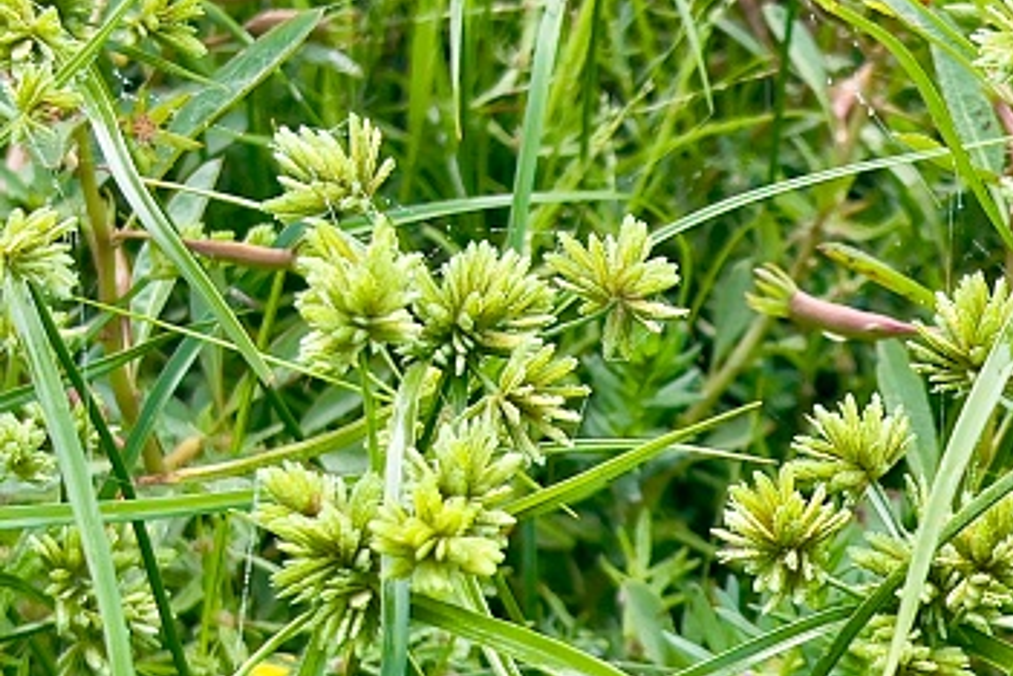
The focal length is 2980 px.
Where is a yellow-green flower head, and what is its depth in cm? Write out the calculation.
Pixel: (324, 547)
Endpoints: (298, 466), (356, 639)
Span in pixels = √((356 − 298)² + (639 − 466)²) = 182 px
Physical span ≈ 2.6 cm
Distance = focal length × physical span / span in pixels = 2980 × 2.6 / 182 = 42.6 cm
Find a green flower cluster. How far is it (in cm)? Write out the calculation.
Pixel: (391, 530)
Endpoints: (275, 573), (520, 469)
Span in pixels = √((520 − 275)² + (573 − 469)²) = 266 px
Physical span ≈ 3.8 cm
Distance = focal length × physical span / span in pixels = 2980 × 3.8 / 266 = 42.6 cm
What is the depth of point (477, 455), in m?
0.42
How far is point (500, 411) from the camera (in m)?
0.45
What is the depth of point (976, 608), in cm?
45.4
